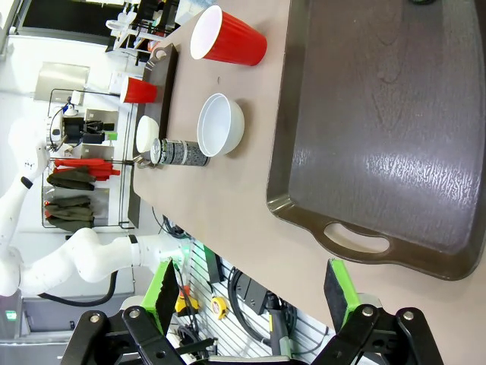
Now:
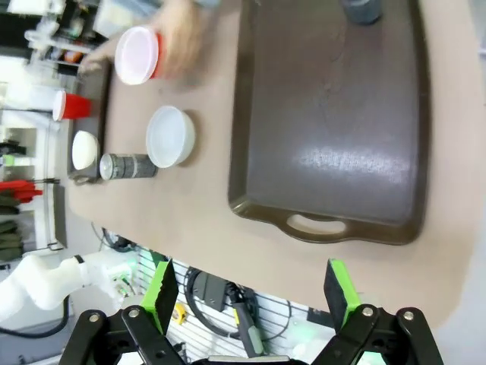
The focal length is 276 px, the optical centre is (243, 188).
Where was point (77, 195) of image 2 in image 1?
[139, 177]
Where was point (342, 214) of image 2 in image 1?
[388, 230]
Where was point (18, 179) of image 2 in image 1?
[96, 158]
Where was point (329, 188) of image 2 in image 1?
[376, 197]
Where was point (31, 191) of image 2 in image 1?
[108, 170]
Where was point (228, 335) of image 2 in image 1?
[262, 341]
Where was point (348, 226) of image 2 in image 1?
[393, 246]
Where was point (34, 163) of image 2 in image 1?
[114, 145]
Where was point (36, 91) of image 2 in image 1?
[118, 77]
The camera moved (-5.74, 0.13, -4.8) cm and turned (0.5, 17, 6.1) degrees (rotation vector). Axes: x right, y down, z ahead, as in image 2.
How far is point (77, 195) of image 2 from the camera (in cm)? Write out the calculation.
Same point in image 1: (139, 177)
Lens distortion: too large to triangulate
Depth: about 88.2 cm
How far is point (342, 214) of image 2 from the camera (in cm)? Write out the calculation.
Same point in image 1: (388, 230)
Lens distortion: too large to triangulate
Depth: about 35.4 cm
